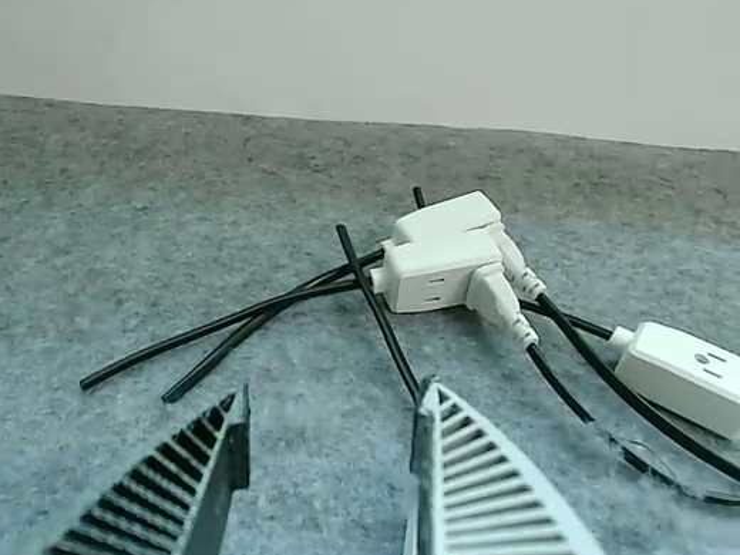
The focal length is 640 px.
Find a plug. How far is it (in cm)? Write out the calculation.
Pixel: (678, 370)
Opposite edges: (666, 407), (698, 339)
Size in the image = sqrt((698 - 666)^2 + (407 - 339)^2) = 75 px
True size ≈ 3.0 cm
Depth = focal length * true size / size in the image = 640 * 3.0 / 75 = 25.6 cm
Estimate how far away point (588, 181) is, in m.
0.402
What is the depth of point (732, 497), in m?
0.224
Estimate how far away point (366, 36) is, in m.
0.423
